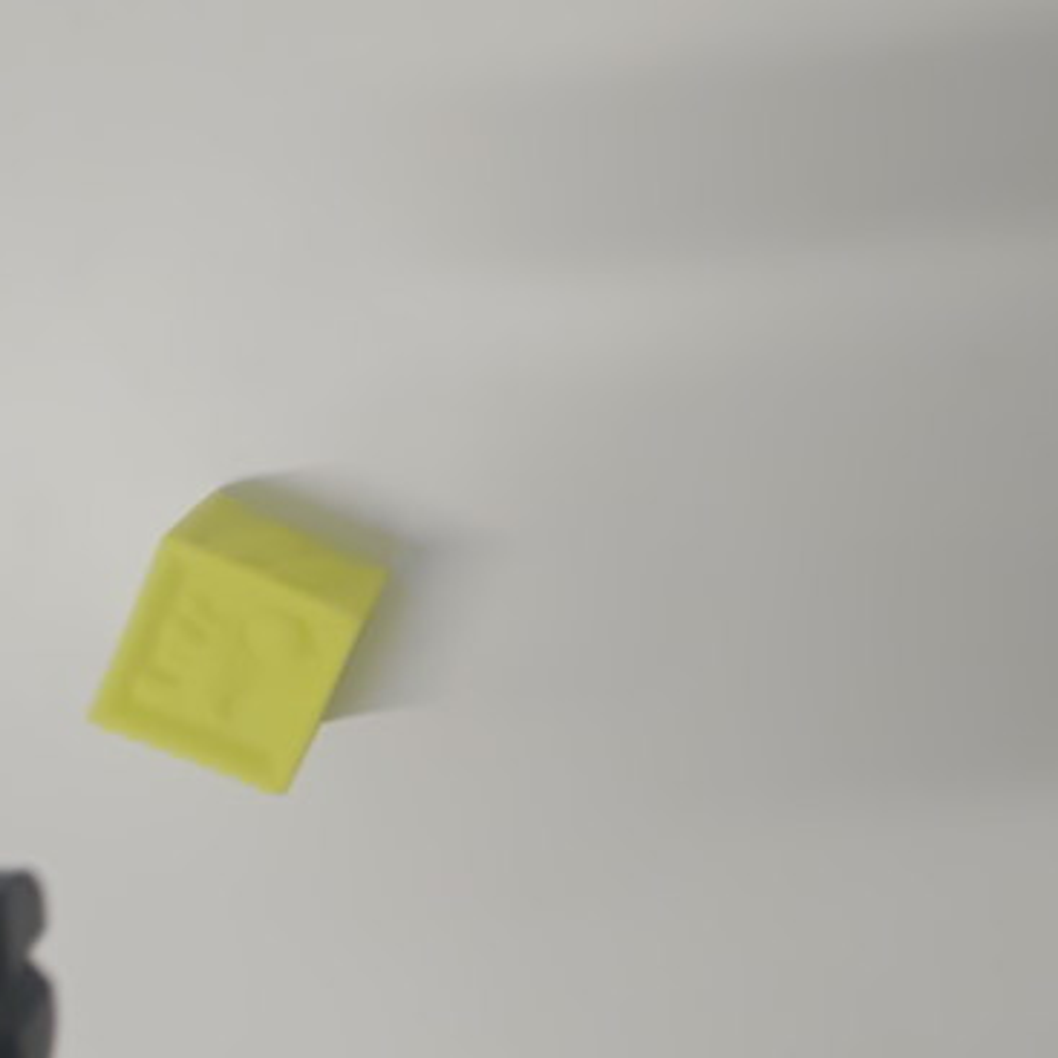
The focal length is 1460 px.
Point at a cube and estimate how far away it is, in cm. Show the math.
Pixel: (249, 615)
Edge pixels: (183, 756), (290, 526)
Size in pixels = sqrt((290 - 183)**2 + (756 - 526)**2) = 254 px
True size ~ 6.9 cm
Distance = focal length * true size / size in pixels = 1460 * 6.9 / 254 = 39.7 cm
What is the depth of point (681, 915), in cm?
44.8
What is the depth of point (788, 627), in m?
0.43
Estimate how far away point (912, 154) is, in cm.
40.1
